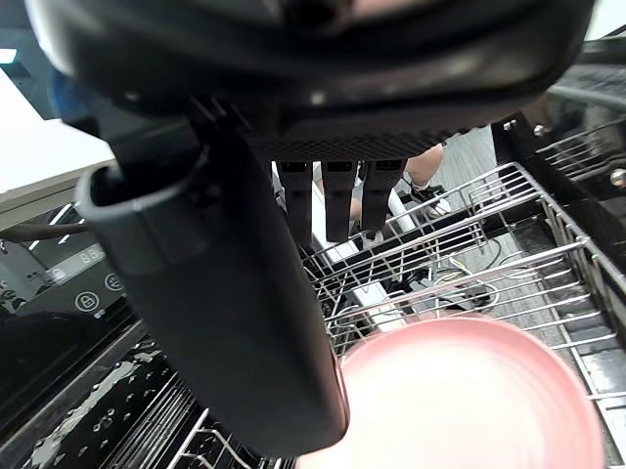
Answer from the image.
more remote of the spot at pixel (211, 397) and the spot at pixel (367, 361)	the spot at pixel (367, 361)
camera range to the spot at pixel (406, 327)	25 centimeters
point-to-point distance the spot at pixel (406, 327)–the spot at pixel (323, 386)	19 centimeters
